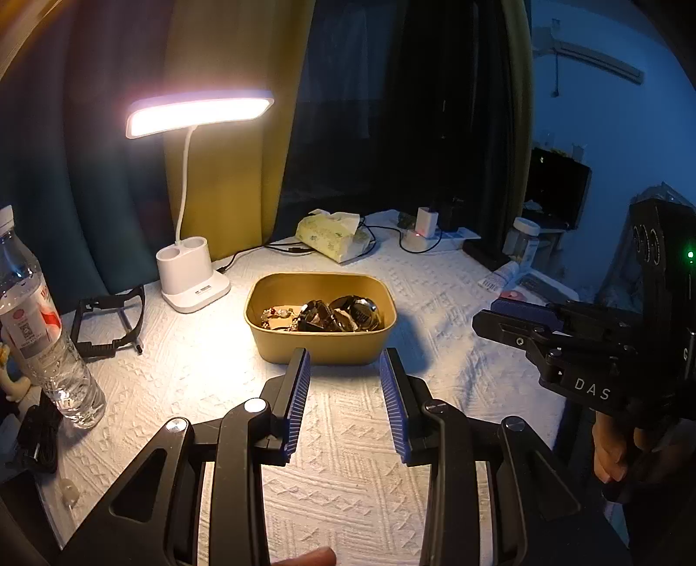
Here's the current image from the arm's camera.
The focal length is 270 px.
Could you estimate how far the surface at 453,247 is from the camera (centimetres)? 57.6 centimeters
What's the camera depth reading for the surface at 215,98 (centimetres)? 17.7 centimeters
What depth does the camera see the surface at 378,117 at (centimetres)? 73.9 centimeters
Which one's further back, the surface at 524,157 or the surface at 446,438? the surface at 524,157
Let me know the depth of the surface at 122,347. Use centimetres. 25.6 centimeters
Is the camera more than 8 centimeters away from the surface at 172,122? yes
